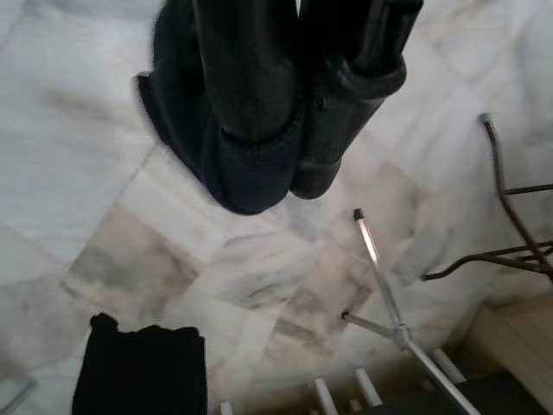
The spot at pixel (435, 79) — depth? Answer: 857 mm
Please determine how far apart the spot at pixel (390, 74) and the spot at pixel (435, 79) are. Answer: 932 mm
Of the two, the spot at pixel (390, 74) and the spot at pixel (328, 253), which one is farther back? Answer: the spot at pixel (328, 253)
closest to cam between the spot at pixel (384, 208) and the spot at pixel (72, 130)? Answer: the spot at pixel (72, 130)
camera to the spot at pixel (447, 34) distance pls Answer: 815 mm
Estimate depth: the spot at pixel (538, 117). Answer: 989 mm
